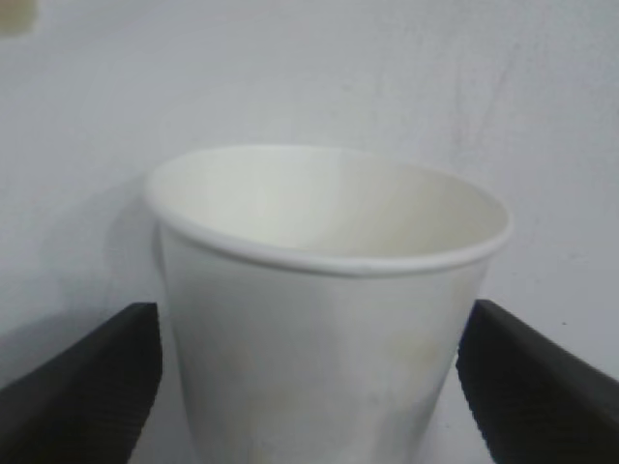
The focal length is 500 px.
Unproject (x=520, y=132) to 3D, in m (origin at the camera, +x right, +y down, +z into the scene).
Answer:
(0.060, -0.024, 0.138)

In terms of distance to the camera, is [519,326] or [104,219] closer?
[519,326]

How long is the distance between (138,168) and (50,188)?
2.3 centimetres

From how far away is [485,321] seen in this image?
104mm

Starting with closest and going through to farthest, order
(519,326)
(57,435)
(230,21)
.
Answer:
(57,435) → (519,326) → (230,21)

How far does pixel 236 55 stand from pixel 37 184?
0.062 metres

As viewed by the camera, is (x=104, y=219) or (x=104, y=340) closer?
(x=104, y=340)

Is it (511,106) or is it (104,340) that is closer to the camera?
(104,340)

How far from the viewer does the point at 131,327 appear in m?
0.100

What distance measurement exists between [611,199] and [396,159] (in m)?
0.070

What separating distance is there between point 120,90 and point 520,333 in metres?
0.109

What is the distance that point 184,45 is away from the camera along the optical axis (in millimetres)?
121

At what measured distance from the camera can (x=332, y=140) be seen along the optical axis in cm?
13.2

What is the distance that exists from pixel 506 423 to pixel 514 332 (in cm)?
1.9

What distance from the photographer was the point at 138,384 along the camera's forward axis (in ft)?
0.342

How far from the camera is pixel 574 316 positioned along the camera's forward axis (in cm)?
15.9

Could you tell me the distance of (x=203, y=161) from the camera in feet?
0.411

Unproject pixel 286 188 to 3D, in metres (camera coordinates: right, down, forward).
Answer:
(-0.007, -0.008, 0.133)

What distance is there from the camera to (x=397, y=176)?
138 millimetres

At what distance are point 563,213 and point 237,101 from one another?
10.3 centimetres

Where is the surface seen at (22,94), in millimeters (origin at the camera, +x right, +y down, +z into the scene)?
(-72, -31, 120)

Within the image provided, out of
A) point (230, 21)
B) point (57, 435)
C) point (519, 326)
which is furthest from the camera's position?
point (230, 21)

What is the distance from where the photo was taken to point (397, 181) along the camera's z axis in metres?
0.138
